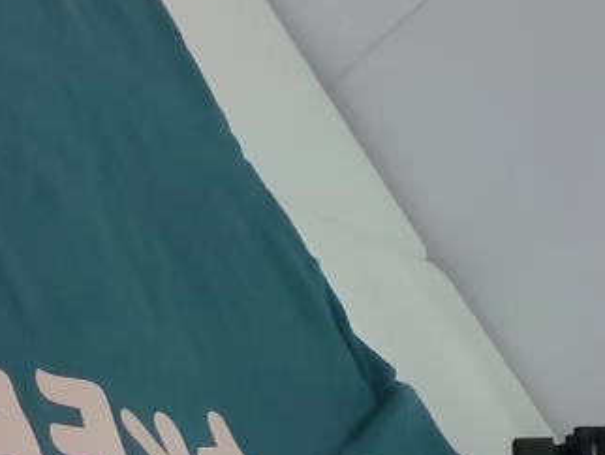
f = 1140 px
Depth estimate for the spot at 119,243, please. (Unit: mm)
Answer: The depth is 466 mm.
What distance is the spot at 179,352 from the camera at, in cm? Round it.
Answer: I'd say 44 cm.
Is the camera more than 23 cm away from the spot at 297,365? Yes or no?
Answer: yes
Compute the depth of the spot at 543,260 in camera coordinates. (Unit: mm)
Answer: The camera is 863 mm from the spot at 543,260.
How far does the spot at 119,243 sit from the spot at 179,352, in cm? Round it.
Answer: Looks like 5 cm.
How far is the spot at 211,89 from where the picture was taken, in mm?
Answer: Maybe 693 mm.
